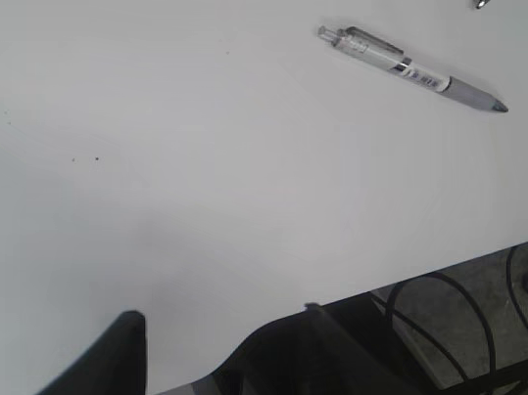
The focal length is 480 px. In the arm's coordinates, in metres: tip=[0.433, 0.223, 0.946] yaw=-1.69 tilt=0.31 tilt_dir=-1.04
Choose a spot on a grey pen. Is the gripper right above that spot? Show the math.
Grey pen: at (353, 41)
Where the gripper would land: (147, 219)
Gap right in the image ≈ 0.126 m
Gap up in the image ≈ 0.107 m
Image right, in the arm's axes = (cos(yaw), sin(yaw)) = (cos(-1.69), sin(-1.69)) = (-0.119, -0.993)
Image up, in the arm's axes = (-sin(yaw), cos(yaw)) = (0.993, -0.119)
Move = gap right * image right + gap up * image up = 0.126 * (-0.119, -0.993) + 0.107 * (0.993, -0.119) = (0.091, -0.138) m
Target = tip + move = (0.433, 0.223) + (0.091, -0.138) = (0.524, 0.085) m
Distance to move = sqrt(0.091^2 + (-0.138)^2) = 0.165 m
Lined up (within 0.02 m)? 0.165 >= 0.02, so no
